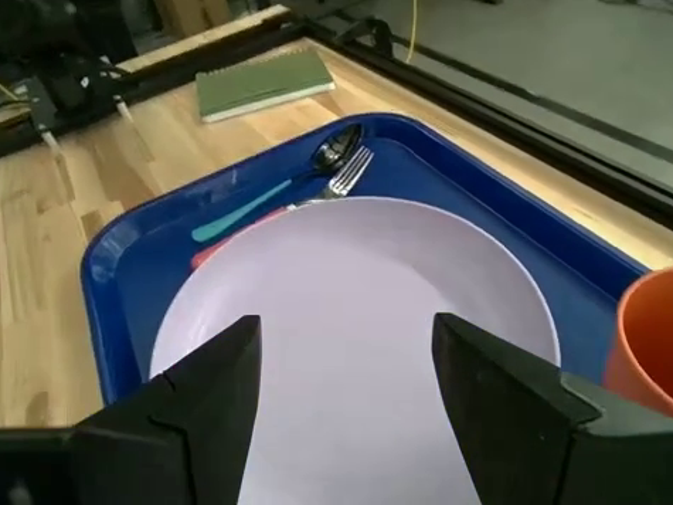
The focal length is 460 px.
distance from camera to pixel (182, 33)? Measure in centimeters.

305.2

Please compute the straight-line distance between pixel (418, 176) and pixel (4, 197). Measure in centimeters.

47.8

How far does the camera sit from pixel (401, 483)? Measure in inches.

10.2

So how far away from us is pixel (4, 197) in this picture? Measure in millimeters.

524

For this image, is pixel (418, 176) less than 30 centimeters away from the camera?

No.

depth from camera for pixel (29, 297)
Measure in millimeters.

404

